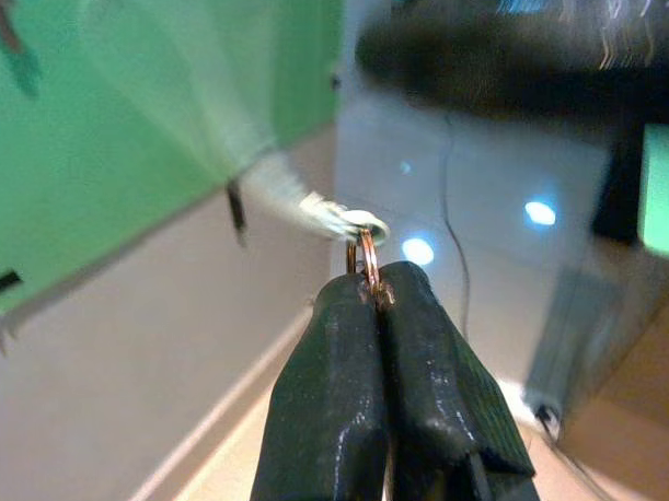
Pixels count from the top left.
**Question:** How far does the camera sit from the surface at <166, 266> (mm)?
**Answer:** The camera is 566 millimeters from the surface at <166, 266>.

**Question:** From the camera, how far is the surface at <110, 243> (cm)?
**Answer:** The surface at <110, 243> sits about 47.2 centimeters away.

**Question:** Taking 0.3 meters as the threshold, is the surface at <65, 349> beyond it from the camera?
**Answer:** Yep

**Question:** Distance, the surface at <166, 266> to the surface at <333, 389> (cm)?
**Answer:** About 55.0 centimeters apart.

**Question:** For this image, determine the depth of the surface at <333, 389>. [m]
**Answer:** 0.059 meters or so.

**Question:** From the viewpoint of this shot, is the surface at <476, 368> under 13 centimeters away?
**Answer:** Yep

